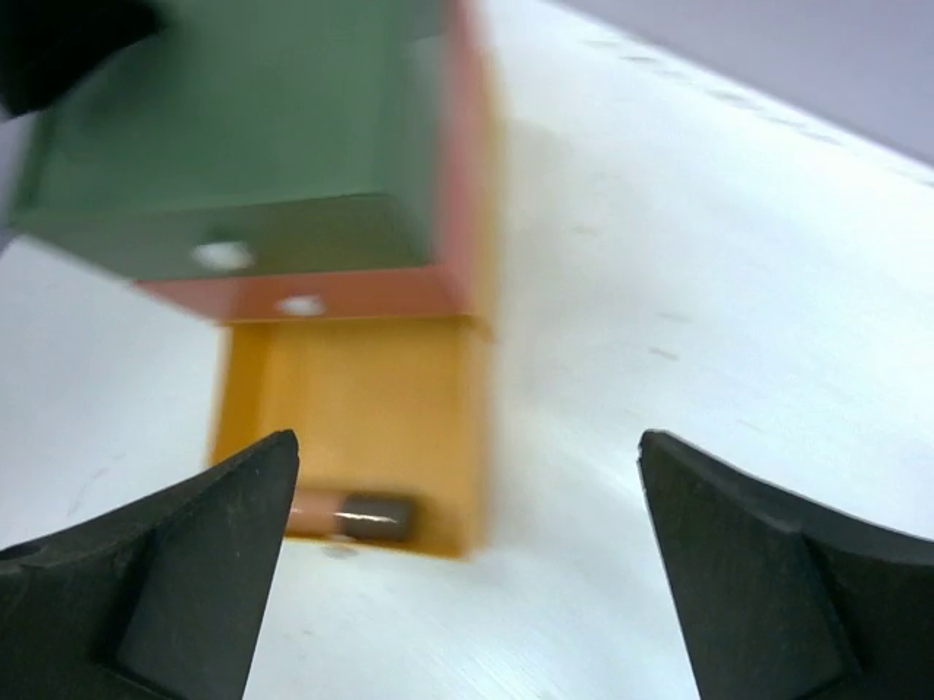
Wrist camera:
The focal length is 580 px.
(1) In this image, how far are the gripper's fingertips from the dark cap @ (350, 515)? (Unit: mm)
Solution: 271 millimeters
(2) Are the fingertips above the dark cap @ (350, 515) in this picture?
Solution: yes
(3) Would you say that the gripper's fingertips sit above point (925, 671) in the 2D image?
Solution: yes
